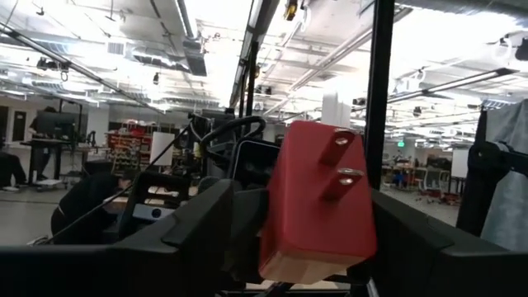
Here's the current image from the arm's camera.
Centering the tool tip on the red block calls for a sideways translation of 0.5 centimeters to the right.
